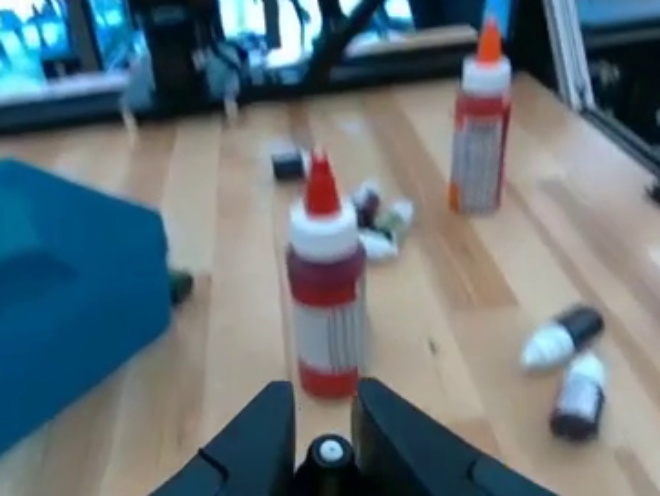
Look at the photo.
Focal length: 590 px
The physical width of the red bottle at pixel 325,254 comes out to 31 millimeters.
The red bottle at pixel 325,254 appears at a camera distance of 238 millimeters.
